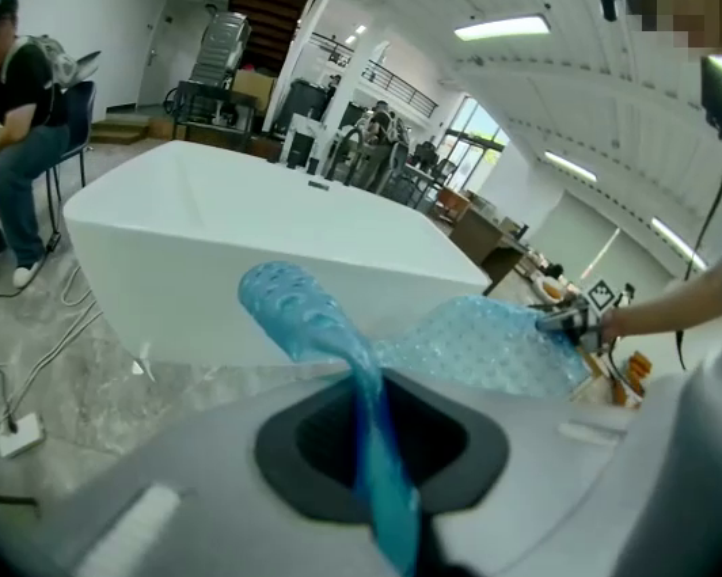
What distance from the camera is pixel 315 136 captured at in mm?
2173

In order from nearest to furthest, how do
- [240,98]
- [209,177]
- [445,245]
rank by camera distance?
[209,177] → [445,245] → [240,98]

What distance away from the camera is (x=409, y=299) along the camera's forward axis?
701 millimetres

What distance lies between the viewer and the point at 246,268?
41.7cm

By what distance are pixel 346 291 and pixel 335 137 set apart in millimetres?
3006

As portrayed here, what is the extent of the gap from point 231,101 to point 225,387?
9.370 ft

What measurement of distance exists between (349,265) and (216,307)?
1.194 feet

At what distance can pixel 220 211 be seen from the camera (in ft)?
2.759

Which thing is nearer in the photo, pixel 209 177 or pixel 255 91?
pixel 209 177

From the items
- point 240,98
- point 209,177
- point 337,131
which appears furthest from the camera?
point 337,131

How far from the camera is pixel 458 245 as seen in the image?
1.822 m

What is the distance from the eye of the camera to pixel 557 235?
3.929 meters

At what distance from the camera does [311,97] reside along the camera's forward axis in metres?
2.224

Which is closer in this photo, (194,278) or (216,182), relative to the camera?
(194,278)

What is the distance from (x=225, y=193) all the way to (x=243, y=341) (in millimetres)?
689

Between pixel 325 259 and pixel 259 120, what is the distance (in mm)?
3461

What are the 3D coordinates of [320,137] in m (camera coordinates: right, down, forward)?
(-0.533, -1.931, 2.208)

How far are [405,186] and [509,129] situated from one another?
2.895 m

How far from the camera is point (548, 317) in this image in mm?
379

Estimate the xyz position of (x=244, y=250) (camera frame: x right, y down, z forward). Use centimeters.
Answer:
(-23.9, -7.5, 38.5)

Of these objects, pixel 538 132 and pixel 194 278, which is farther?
pixel 538 132

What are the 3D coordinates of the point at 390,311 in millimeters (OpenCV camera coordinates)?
(103, 83, 721)

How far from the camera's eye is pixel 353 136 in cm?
249.3
